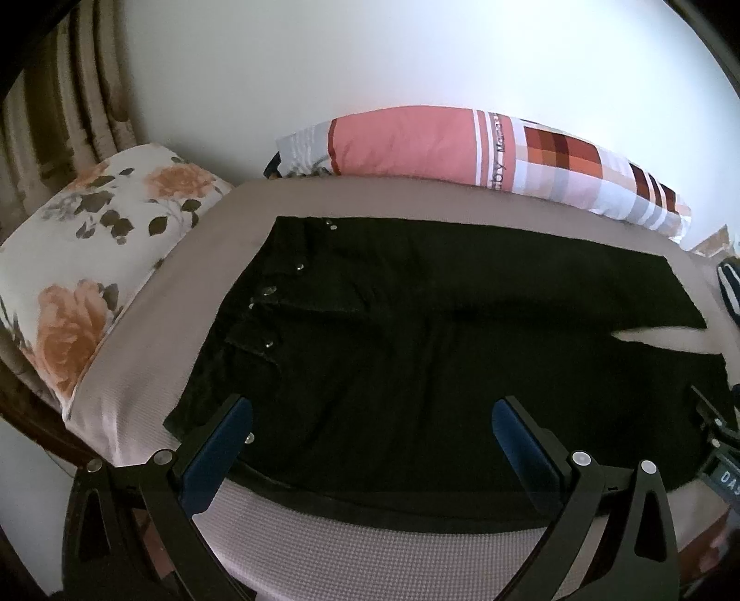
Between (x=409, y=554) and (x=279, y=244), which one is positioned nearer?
(x=409, y=554)

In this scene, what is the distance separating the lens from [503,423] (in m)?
0.10

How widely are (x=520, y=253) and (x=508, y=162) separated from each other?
211 mm

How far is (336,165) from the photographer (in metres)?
0.54

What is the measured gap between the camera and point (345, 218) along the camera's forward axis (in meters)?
0.42

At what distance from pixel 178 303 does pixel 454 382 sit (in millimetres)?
368

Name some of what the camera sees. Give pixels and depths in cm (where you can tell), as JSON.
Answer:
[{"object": "beige bed", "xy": [370, 550], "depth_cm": 15.2}, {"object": "floral pillow", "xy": [88, 259]}]

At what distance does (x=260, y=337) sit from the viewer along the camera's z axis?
0.896ft

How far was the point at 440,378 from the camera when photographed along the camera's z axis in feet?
0.80

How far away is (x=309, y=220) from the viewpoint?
16.01 inches

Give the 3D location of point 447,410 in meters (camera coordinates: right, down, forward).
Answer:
(0.064, 0.082, 0.224)

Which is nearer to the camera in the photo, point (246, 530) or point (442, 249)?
point (246, 530)

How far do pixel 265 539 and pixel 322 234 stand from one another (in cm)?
36.8

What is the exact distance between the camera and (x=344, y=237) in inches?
15.12

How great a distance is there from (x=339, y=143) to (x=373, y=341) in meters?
0.44

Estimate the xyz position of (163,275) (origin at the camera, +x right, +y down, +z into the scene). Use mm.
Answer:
(-351, -62, 387)

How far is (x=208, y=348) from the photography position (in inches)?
10.72

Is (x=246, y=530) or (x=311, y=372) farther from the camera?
(x=311, y=372)
